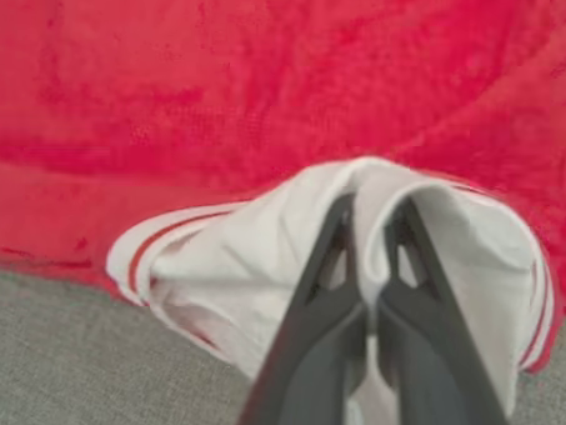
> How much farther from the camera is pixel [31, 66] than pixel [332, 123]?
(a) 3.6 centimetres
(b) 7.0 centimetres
a
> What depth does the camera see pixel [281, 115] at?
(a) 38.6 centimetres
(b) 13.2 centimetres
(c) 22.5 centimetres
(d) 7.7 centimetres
c
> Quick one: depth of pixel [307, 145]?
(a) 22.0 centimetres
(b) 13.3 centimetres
a
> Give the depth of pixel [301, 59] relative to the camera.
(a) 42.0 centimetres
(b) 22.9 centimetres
b
